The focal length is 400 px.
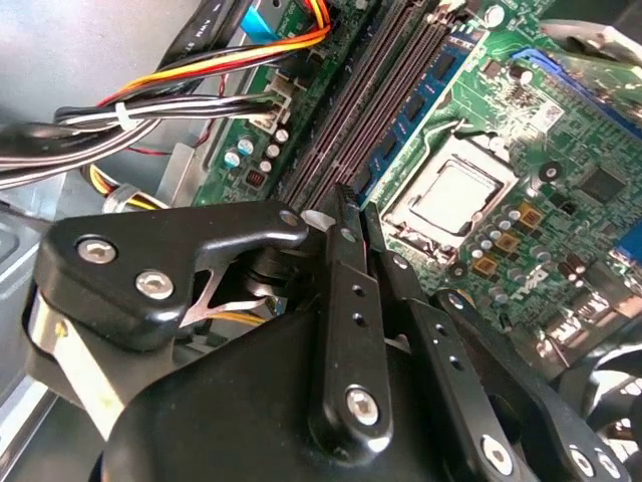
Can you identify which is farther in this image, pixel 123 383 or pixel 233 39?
pixel 233 39

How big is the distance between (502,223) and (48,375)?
0.208 m

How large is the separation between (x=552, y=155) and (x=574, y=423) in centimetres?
15.4

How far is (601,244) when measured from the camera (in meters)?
0.230

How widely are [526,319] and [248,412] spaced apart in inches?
9.80

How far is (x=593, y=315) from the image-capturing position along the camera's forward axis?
24.8 cm

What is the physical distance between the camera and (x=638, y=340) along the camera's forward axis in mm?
191

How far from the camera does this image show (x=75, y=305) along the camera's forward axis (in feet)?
0.229

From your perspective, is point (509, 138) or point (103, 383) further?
point (509, 138)

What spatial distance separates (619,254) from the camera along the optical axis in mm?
230

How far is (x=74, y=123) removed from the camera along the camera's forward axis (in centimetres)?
13.7

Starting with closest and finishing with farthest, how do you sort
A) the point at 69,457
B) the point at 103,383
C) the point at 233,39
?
1. the point at 103,383
2. the point at 233,39
3. the point at 69,457

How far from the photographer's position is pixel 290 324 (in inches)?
3.40

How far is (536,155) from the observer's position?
202mm

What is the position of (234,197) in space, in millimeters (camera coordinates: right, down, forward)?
(-46, -22, 216)

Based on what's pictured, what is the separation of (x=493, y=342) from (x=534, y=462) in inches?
1.23

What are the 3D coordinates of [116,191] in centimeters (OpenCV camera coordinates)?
(-9.8, -2.2, 19.0)

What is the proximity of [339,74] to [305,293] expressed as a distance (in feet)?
0.355

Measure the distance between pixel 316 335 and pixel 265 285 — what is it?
0.102ft

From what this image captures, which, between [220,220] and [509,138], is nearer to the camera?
[220,220]

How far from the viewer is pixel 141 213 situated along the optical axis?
0.293ft

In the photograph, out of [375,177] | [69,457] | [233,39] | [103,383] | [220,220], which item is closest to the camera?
[103,383]

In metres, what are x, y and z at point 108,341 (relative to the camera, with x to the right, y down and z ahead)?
(-0.038, 0.019, 0.071)
